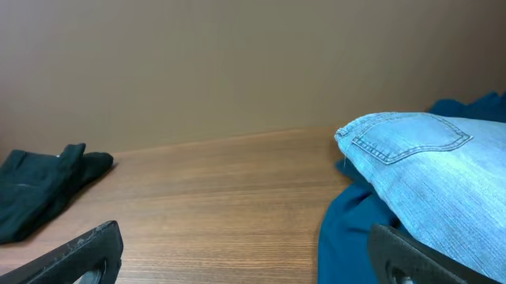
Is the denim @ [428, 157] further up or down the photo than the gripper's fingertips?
up
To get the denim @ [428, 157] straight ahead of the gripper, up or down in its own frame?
down
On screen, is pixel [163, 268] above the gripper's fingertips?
no
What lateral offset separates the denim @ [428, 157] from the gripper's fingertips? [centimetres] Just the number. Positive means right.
20.5
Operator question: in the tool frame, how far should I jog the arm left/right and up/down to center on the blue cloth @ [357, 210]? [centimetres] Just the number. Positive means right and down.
[13.2, 14.0]
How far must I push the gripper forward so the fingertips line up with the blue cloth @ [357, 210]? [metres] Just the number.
0.183
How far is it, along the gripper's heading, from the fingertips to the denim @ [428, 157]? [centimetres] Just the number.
19.1
